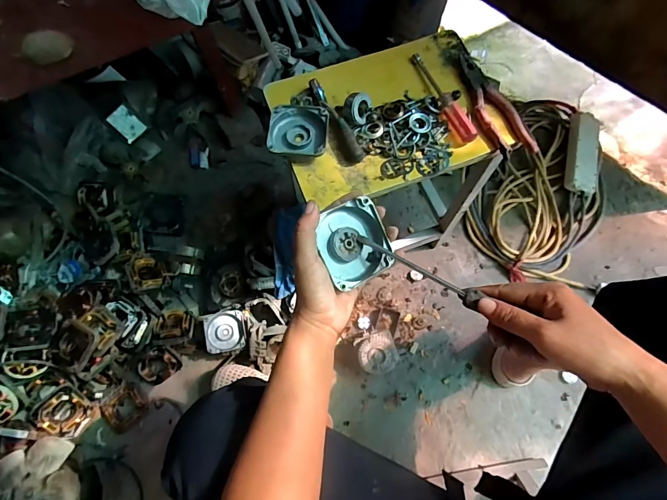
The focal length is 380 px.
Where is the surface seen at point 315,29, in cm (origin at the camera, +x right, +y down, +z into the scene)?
(-5.1, -61.6, 107.1)

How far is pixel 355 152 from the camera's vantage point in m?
0.53

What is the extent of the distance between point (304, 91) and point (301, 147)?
0.09m

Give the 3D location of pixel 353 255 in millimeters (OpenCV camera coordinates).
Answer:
(21, 5, 407)

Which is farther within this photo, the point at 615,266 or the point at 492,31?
the point at 492,31

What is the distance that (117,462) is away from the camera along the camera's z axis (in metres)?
0.79

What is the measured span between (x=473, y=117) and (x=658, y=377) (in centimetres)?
40.1

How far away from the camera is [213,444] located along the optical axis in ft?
1.20

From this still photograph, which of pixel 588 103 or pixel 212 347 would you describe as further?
pixel 588 103

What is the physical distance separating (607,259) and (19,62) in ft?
3.84

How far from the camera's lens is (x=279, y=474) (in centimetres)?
32.6

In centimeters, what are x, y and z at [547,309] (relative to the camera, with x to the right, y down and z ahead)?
(18.5, 5.2, 33.2)

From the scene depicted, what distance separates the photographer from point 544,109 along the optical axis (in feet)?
3.58

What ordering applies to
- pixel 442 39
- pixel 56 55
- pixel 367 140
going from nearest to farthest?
pixel 56 55 < pixel 367 140 < pixel 442 39

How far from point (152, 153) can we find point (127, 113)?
0.379 feet

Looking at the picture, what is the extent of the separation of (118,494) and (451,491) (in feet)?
2.16

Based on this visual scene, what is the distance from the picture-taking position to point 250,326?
2.764 feet

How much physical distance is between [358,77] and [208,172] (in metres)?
0.58

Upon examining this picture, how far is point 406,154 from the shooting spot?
1.791ft

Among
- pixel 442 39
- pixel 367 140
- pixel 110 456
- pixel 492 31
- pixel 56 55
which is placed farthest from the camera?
pixel 492 31

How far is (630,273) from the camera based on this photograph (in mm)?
926

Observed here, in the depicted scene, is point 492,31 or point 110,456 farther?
point 492,31

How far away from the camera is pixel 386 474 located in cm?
43.0
